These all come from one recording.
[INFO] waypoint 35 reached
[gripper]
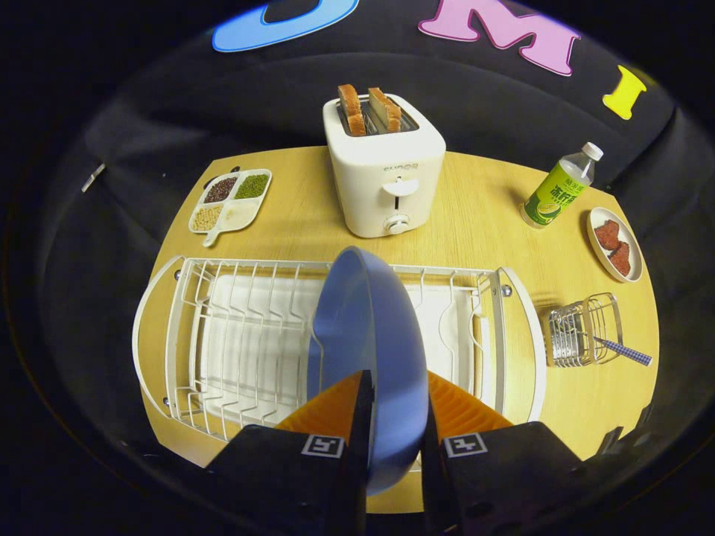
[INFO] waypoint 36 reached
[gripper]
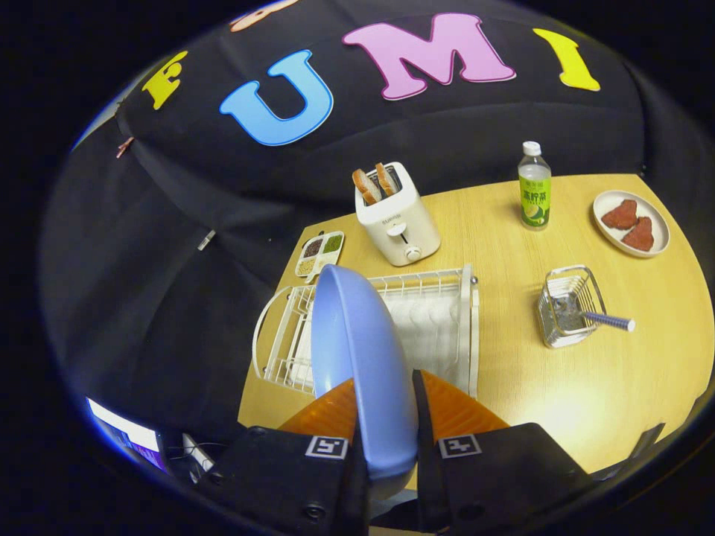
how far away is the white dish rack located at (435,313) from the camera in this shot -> 401 millimetres.
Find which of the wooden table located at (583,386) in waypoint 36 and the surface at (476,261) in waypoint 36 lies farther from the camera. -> The surface at (476,261) in waypoint 36.
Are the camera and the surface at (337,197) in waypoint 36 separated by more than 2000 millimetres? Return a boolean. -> False
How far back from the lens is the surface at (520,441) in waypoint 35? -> 44 millimetres.
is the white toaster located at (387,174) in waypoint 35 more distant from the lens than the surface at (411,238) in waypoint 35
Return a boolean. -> False
